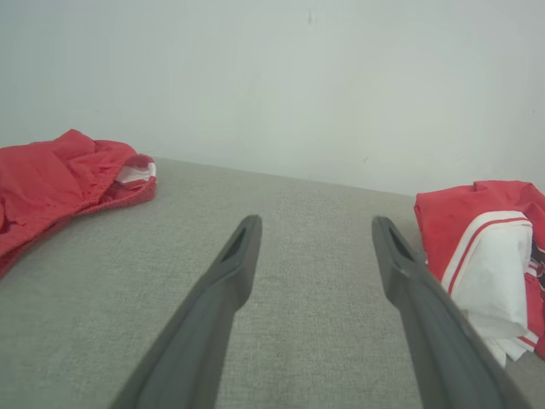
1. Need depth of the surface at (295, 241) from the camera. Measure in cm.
30.0 cm
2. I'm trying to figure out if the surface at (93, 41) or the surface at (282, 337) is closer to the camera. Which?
the surface at (282, 337)
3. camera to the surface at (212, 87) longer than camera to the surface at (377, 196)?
yes
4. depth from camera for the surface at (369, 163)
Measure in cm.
63.2 cm
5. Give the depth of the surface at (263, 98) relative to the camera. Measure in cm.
57.1 cm
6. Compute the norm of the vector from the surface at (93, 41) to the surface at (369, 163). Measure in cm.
59.3 cm
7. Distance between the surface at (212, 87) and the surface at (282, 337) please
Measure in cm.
50.4 cm
